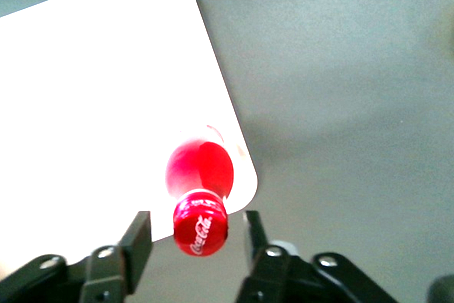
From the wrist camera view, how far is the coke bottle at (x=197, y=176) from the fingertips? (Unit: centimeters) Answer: 3.4 cm.
